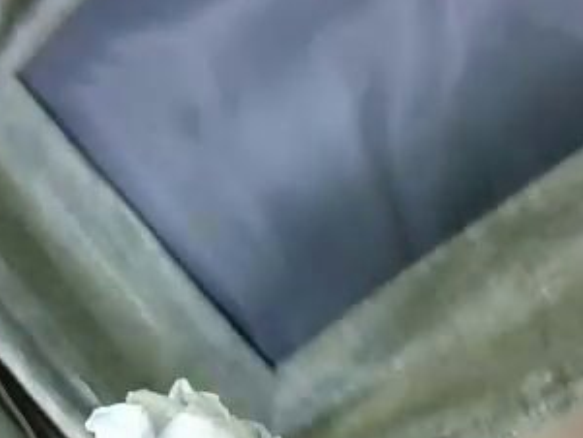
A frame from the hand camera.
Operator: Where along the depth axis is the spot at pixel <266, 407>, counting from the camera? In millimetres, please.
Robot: 288 millimetres
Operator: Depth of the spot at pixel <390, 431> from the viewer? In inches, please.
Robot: 9.4 inches
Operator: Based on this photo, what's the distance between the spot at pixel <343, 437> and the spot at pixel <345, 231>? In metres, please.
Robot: 0.079 metres
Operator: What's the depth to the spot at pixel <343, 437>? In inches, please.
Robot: 10.4 inches
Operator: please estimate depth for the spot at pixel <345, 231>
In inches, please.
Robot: 10.6 inches
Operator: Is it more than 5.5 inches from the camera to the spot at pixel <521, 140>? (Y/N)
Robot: Y
